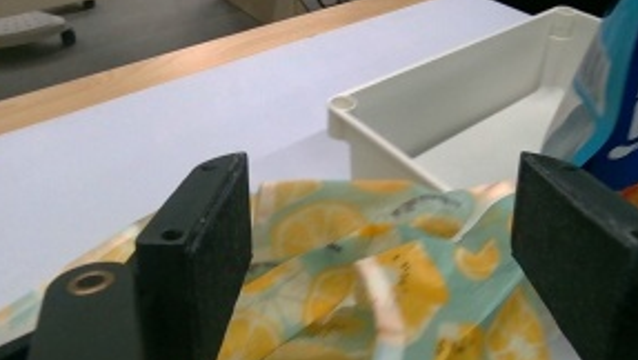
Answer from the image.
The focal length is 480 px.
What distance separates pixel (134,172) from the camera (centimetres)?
37.9
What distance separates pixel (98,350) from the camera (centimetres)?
5.7
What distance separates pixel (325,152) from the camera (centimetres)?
39.9
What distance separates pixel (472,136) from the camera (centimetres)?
41.8
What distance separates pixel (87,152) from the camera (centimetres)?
39.7
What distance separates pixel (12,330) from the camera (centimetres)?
24.0
